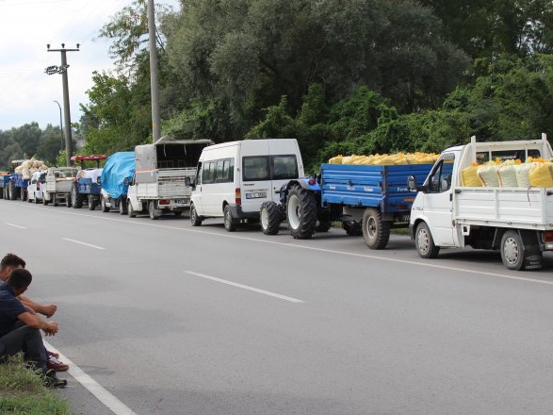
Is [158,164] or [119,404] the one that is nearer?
[119,404]

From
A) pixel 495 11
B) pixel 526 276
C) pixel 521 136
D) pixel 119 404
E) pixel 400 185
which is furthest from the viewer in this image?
pixel 495 11

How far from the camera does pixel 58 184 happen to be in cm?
4550

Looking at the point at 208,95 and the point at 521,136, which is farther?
the point at 208,95

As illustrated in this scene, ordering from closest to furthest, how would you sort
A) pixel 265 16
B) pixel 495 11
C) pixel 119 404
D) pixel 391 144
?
pixel 119 404, pixel 391 144, pixel 265 16, pixel 495 11

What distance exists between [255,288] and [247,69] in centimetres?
2528

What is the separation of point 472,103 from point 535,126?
4.76 metres

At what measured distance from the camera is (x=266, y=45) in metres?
38.1

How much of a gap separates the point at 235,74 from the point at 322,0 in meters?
4.90

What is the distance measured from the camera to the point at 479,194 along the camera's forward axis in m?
14.3

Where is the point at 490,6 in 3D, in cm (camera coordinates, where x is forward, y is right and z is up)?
(5126, 1283, 1207)

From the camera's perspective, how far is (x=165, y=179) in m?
30.8

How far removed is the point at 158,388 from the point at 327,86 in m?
33.9

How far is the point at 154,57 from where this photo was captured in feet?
119

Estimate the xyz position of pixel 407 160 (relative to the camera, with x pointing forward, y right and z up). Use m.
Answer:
(18.29, 2.80, 1.00)

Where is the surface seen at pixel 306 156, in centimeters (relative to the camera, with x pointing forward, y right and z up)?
(3661, 129, 220)

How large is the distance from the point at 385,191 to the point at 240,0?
23224 mm

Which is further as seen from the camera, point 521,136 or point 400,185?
point 521,136

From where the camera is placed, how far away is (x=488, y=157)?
51.6 feet

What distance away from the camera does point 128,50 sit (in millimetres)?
54735

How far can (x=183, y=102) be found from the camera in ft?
144

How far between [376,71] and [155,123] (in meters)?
10.3

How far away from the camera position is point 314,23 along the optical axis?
37.3m
